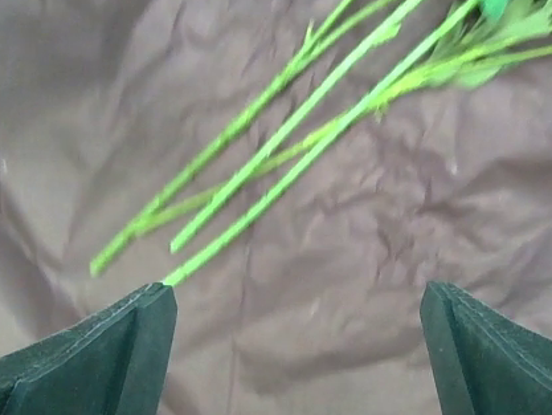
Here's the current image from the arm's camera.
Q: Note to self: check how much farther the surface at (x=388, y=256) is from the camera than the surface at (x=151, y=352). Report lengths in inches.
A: 7.3 inches
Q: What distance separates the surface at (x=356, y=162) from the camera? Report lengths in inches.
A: 12.5 inches
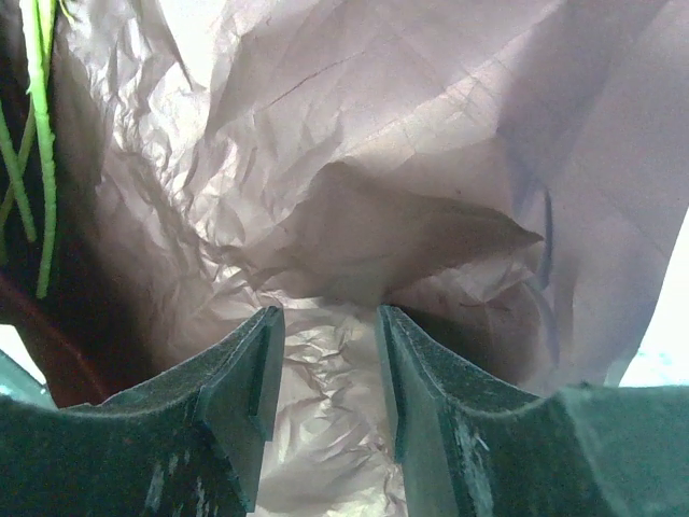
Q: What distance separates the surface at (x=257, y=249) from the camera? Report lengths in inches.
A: 6.2 inches
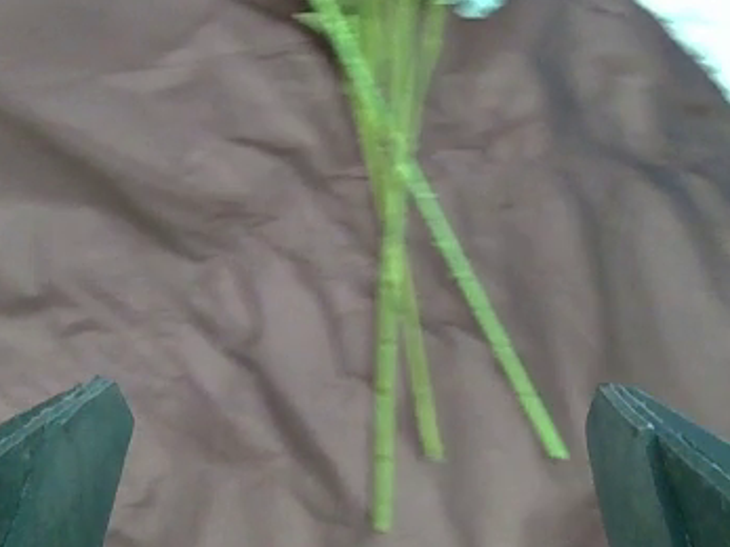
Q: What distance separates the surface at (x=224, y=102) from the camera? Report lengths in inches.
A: 16.3 inches
